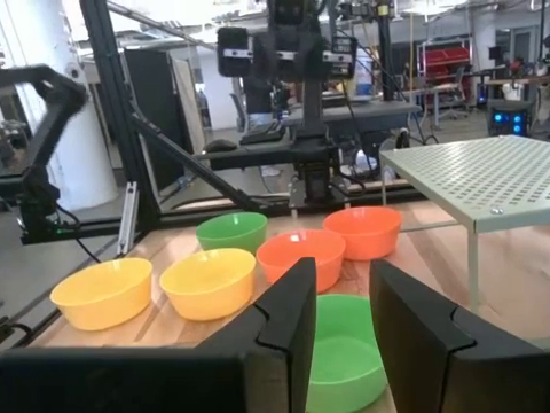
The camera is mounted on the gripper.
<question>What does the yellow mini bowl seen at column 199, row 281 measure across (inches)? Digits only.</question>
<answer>4.1</answer>
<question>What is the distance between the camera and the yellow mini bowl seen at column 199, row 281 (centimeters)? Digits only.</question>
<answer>51.8</answer>
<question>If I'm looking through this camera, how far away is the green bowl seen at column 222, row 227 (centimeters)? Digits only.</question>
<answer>65.2</answer>
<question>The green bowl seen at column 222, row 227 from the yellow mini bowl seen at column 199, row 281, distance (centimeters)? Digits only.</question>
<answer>15.1</answer>
